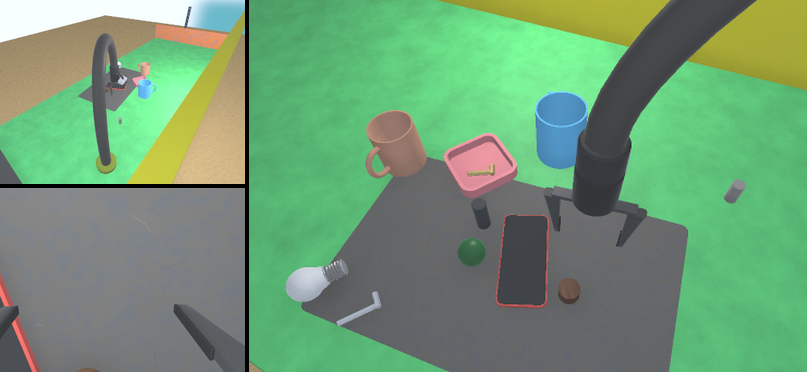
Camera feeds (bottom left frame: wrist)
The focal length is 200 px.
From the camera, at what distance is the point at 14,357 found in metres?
0.140

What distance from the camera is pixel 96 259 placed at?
129 mm

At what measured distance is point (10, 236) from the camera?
0.384ft

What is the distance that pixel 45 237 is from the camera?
120 millimetres

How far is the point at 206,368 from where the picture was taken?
17.3cm
